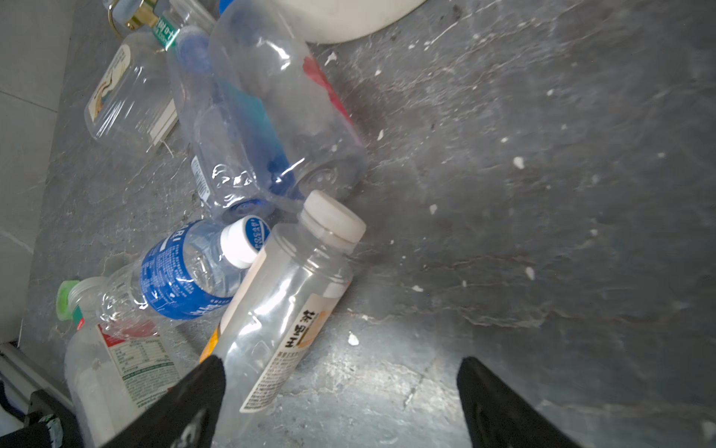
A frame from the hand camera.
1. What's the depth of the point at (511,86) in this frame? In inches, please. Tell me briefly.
Measured from the camera, the point at (511,86) is 6 inches away.
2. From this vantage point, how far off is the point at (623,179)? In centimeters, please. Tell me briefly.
Looking through the camera, the point at (623,179) is about 12 centimeters away.
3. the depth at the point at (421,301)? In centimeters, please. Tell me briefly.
From the viewpoint of this photo, the point at (421,301) is 15 centimeters away.
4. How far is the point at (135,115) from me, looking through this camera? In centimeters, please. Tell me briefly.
The point at (135,115) appears at a camera distance of 25 centimeters.
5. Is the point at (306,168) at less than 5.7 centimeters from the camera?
No
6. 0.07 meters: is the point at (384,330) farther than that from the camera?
Yes
